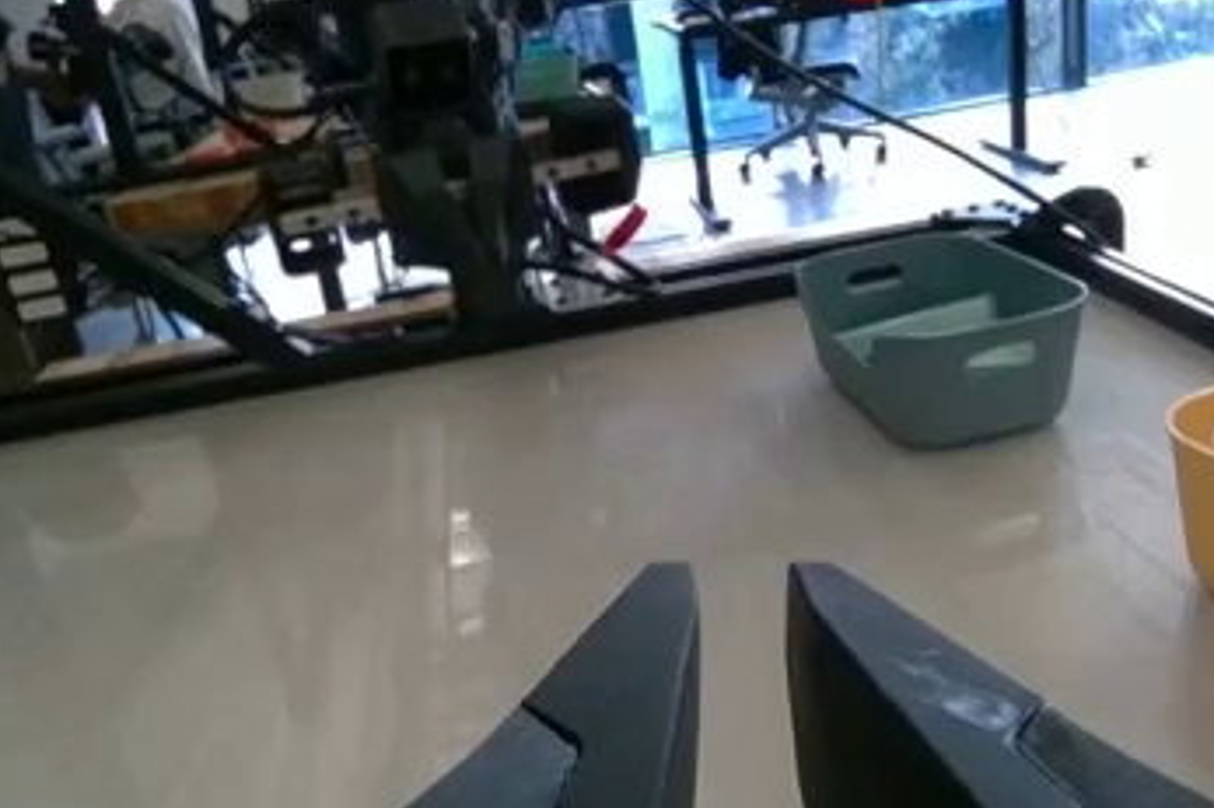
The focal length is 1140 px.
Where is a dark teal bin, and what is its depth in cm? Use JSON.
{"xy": [928, 348], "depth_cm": 48.7}
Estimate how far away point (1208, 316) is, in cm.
58.6
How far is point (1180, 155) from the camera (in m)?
4.030
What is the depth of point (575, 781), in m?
0.065
